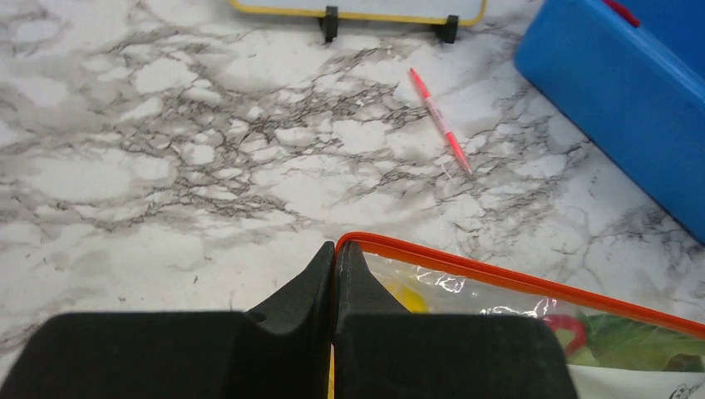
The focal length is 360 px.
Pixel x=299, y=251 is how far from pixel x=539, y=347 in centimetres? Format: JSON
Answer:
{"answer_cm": 29.9}
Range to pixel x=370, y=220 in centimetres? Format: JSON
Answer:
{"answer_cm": 34.6}
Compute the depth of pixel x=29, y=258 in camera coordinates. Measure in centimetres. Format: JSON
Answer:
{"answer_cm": 27.9}
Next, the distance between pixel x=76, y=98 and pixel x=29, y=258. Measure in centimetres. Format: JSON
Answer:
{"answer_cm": 15.1}
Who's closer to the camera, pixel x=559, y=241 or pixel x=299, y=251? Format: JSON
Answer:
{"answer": "pixel x=299, y=251"}
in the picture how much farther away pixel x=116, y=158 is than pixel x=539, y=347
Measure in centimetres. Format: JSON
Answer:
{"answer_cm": 28.8}
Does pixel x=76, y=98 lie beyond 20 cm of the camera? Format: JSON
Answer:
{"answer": true}
